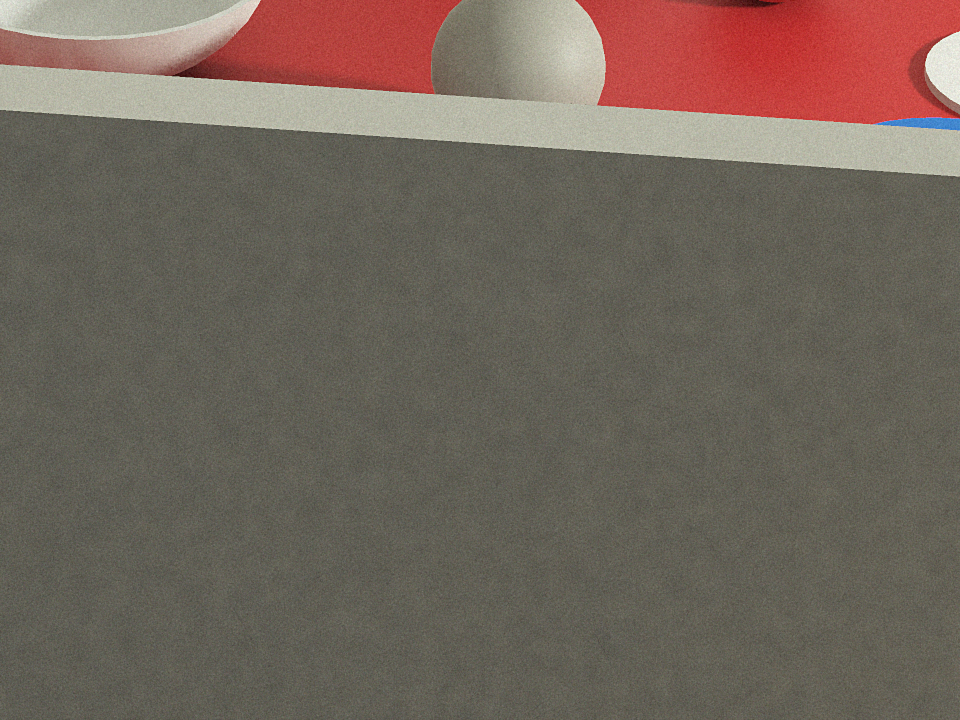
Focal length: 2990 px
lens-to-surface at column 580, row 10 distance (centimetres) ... 112.6
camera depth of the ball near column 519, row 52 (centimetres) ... 110.6
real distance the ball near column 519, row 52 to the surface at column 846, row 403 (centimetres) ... 48.9
